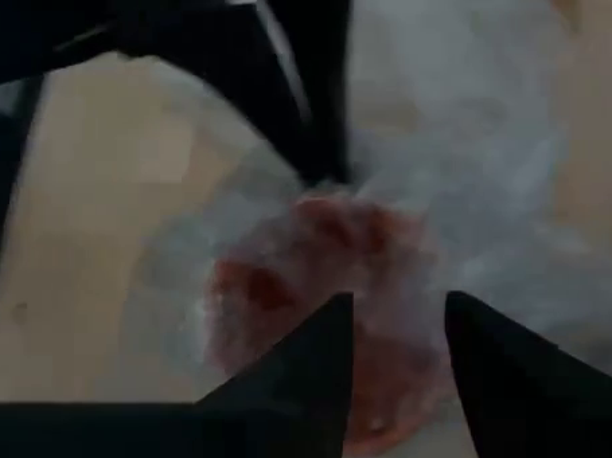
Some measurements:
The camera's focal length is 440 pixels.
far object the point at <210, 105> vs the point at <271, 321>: the point at <210, 105>
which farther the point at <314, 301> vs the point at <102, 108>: the point at <102, 108>
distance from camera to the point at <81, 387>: 259 millimetres
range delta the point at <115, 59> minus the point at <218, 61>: 192 millimetres
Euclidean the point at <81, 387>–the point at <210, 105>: 189 millimetres
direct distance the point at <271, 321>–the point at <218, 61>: 89 millimetres
